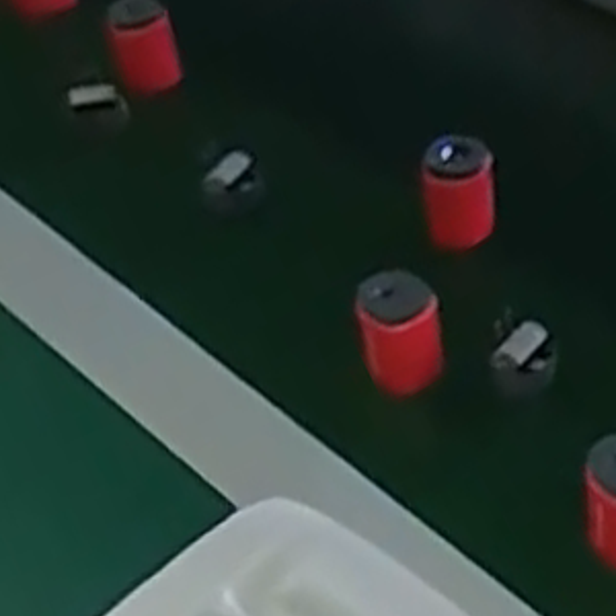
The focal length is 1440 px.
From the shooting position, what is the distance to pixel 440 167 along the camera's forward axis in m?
0.605

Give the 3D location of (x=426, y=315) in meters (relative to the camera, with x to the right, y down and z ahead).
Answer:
(0.045, 0.003, 0.548)

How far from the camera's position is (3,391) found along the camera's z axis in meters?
0.652

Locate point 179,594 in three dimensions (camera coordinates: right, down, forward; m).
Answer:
(-0.042, 0.094, 0.475)

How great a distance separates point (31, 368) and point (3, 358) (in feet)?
0.049

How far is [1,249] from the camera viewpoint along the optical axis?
0.706 metres

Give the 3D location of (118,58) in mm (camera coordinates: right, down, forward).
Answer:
(-92, -122, 723)

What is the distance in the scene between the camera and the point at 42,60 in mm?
846

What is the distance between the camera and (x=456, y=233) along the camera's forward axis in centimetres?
61.4

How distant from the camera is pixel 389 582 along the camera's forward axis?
18.84 inches

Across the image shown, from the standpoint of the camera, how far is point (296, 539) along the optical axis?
49.1 cm

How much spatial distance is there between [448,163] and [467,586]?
20.6cm

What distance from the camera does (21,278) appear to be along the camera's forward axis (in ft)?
2.264

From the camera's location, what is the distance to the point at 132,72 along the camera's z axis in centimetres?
72.5
